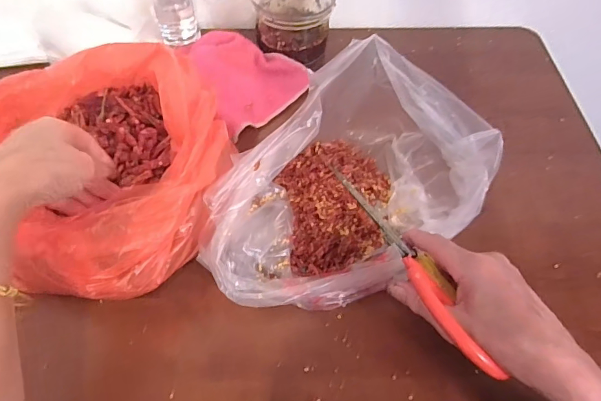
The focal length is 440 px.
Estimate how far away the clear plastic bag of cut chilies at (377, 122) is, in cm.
38.8
